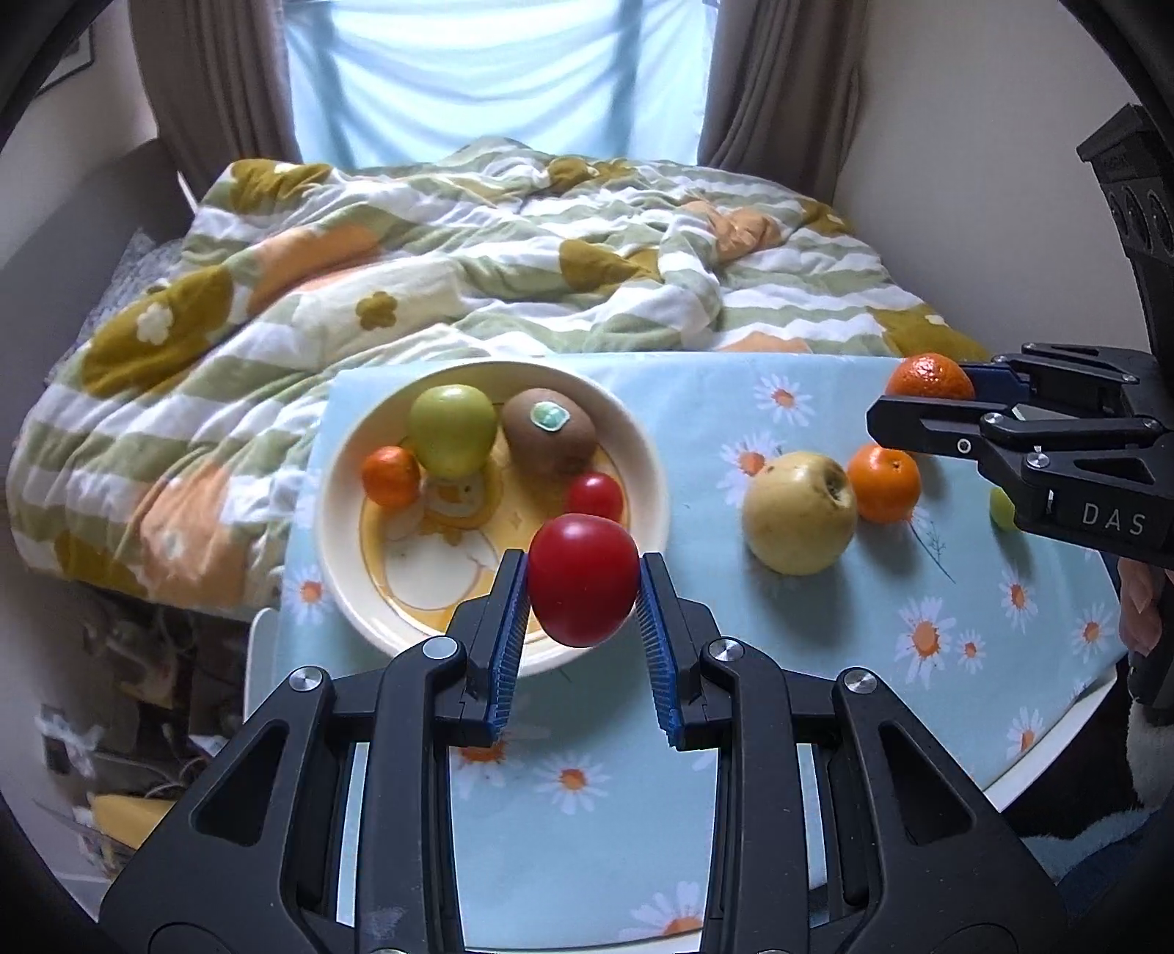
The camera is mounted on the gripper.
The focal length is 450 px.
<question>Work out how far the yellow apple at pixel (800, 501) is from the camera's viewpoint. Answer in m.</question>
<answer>0.218 m</answer>
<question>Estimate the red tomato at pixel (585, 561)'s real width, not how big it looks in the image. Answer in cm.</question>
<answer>2.8 cm</answer>
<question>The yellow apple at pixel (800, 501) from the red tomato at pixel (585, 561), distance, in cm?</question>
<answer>15.8 cm</answer>
